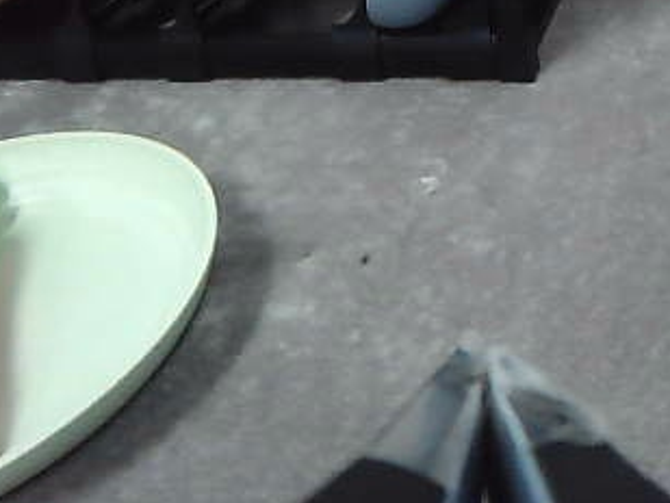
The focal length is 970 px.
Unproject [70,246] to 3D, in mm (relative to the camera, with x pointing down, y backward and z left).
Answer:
(-3, -397, 100)

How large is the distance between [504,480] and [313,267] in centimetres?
25.2

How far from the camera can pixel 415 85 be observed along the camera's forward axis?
44.2cm

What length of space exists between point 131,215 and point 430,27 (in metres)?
0.151

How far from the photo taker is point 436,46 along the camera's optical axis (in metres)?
0.431

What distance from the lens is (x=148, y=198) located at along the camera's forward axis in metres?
0.394

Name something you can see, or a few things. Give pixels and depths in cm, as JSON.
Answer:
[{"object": "green plate", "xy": [102, 248], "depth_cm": 38.9}, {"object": "plate rack", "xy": [213, 31], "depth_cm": 49.2}]

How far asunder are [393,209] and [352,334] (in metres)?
0.066

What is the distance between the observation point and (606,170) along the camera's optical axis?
35.5cm

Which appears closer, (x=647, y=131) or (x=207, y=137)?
(x=647, y=131)

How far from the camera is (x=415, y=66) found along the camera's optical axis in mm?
442

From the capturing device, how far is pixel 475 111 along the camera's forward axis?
0.410 meters

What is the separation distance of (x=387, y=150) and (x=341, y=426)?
0.145 metres

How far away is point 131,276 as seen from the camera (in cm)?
37.1

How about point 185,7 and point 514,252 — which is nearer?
point 514,252

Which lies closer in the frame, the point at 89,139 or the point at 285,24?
the point at 89,139

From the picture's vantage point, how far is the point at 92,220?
40.4 centimetres

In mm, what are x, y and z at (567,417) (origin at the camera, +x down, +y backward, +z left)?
(18, -106, -25)
